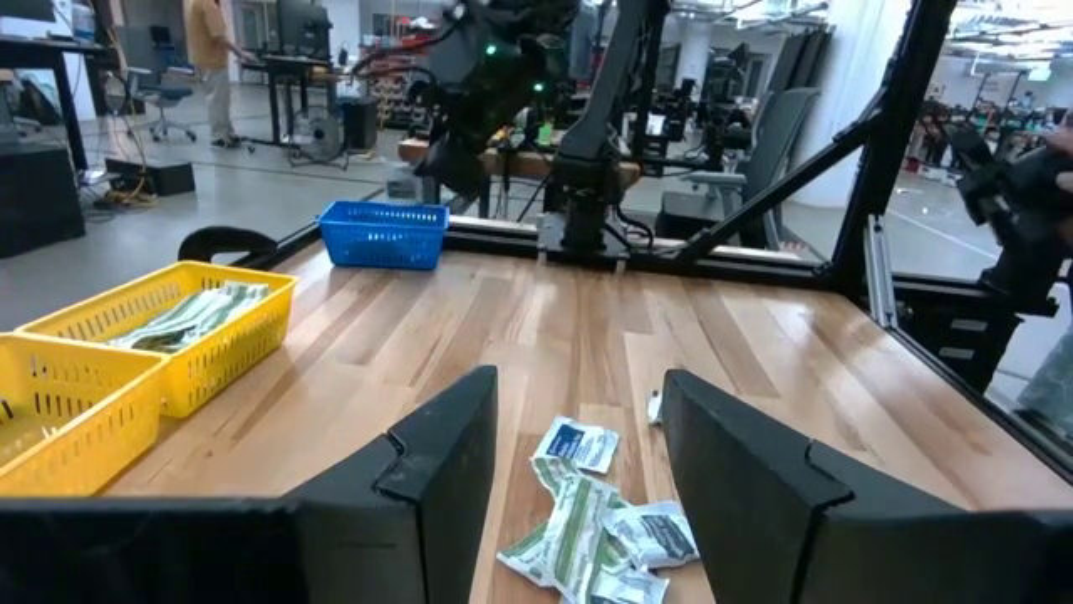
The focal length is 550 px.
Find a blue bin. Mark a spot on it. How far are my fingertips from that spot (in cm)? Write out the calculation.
Where the fingertips would meet: at (590, 403), depth ≈ 11.0 cm
Blue bin: at (381, 235), depth ≈ 65.8 cm
Forward = object depth − fingertip depth = 65.8 − 11.0 = 54.8 cm
Right of the fingertips ≈ -20.1 cm
Down from the fingertips ≈ -10.7 cm
Straight-line distance = √(forward² + right² + down²) = √(54.8² + (-20.1)² + (-10.7)²) = 59.3 cm
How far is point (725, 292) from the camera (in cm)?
71.2
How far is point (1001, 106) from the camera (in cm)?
336.8
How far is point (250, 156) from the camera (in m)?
4.215
